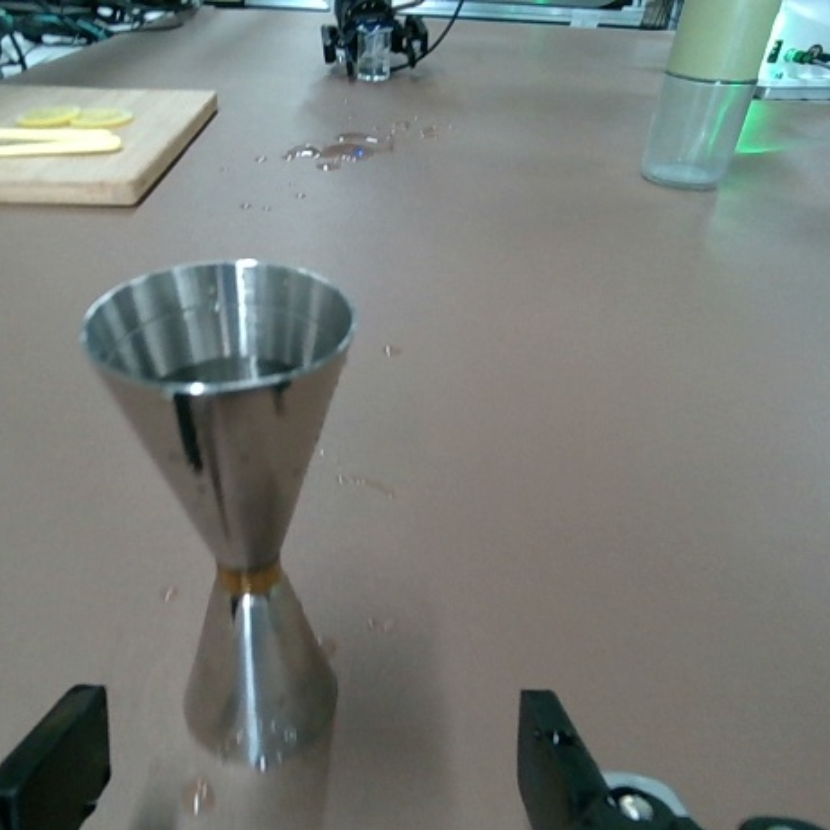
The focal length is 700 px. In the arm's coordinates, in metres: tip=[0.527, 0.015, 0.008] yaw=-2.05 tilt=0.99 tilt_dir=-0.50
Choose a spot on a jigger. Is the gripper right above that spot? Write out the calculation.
Jigger: pixel (220, 358)
Spot straight below the gripper: (316, 701)
Error right in the picture ≈ -0.019 m
Error up in the picture ≈ 0.030 m
Picture right, in the arm's axes = (cos(yaw), sin(yaw)) = (cos(-2.05), sin(-2.05)) = (-0.461, -0.887)
Picture up, in the arm's axes = (-sin(yaw), cos(yaw)) = (0.887, -0.461)
Move = error right × picture right + error up × picture up = -0.019 × (-0.461, -0.887) + 0.030 × (0.887, -0.461) = (0.035, 0.003) m
Goal = tip + move = (0.527, 0.015) + (0.035, 0.003) = (0.562, 0.018) m
Distance to move = √(0.035² + 0.003²) = 0.035 m
Lined up (within 0.02 m)? 0.035 ≥ 0.02, so no
